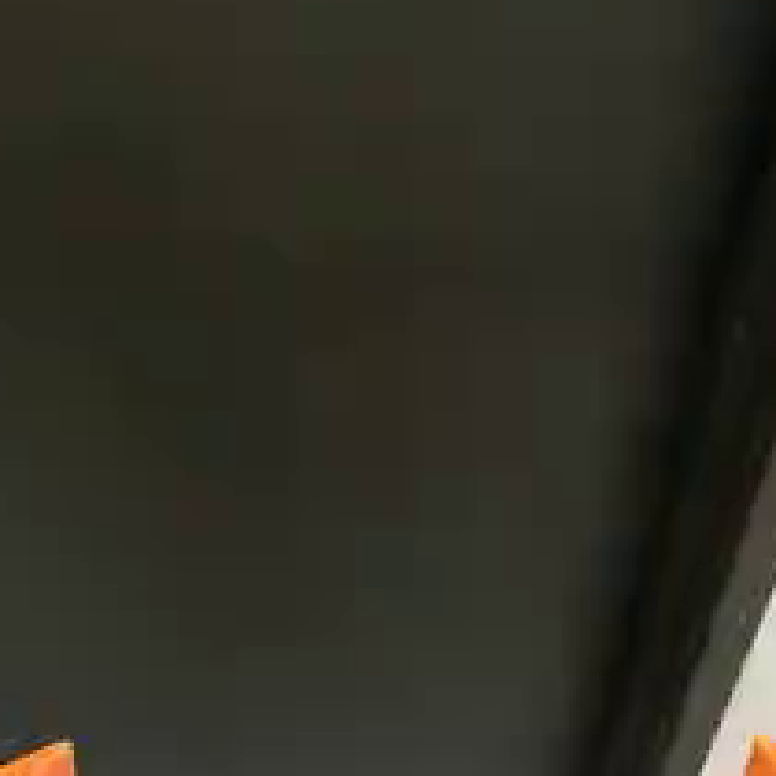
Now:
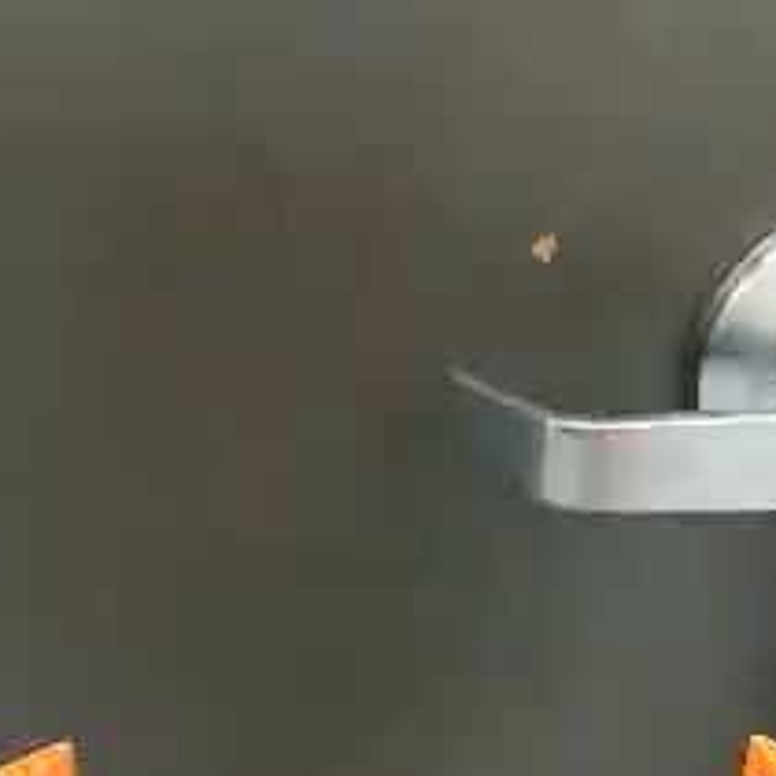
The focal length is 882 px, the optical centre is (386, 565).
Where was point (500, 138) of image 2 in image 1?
out of view
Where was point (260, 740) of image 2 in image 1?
[327, 152]
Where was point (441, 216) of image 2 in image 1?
out of view
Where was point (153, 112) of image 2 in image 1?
out of view
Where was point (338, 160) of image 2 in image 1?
out of view
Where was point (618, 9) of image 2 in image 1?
out of view
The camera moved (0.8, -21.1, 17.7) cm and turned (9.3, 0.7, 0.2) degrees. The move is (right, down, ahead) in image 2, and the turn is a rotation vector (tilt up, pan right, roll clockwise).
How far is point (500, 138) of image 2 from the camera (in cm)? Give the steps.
Match in image 1: out of view, so can't triangulate
Depth by eye ~ 23.4 cm
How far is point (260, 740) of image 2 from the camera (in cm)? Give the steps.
Match in image 1: (327, 152)
Lens distortion: small
With the camera's turn undone = (327, 152) rotated by (-9.3, -0.7, -0.2) degrees = (319, 315)
Shift in y = 315 - 740 = -425 px
Pixels from centre = 315 - 565 = -250 px
Depth = (focal length * move down - pixels from centre * move ahead) / shift = (882 * (-21.1) - (-250) * 17.7) / (-425) = (-18610.2 - (-4425)) / (-425) = -14185.2 / (-425) = 33.4 cm
